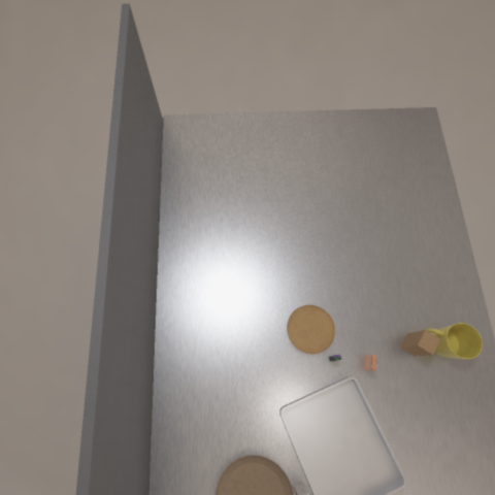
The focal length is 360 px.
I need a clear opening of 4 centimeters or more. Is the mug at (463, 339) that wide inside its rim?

Yes.

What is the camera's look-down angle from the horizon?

Approximately 71°.

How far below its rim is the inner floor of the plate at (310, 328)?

Approximately 1 centimeter.

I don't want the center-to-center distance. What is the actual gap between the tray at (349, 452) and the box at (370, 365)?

Approximately 4 centimeters.

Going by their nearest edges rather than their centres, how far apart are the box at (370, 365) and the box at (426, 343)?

Approximately 10 centimeters.

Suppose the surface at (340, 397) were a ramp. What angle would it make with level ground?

Approximately 0°.

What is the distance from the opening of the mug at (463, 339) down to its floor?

Approximately 9 centimeters.

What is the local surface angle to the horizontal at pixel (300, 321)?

Approximately 0°.

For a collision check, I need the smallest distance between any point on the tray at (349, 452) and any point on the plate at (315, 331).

Approximately 9 centimeters.

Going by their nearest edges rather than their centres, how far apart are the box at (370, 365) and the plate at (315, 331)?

Approximately 10 centimeters.

